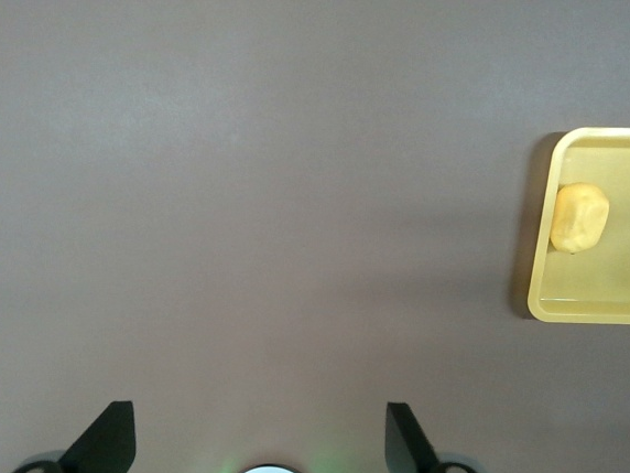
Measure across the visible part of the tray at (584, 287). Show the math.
True span ≈ 26.4 cm
Edges: (582, 128), (582, 322)
Span in the image = 322 - 128 = 194 px
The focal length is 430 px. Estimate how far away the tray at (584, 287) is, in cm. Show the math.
Depth = focal length × true span / span in the image = 430 × 26.4 / 194 = 58.5 cm
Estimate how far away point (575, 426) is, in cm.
65.9
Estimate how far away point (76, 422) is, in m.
0.708
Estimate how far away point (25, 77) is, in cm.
57.2
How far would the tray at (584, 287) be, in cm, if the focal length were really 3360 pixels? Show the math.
Depth = focal length × true span / span in the image = 3360 × 26.4 / 194 = 457.2 cm
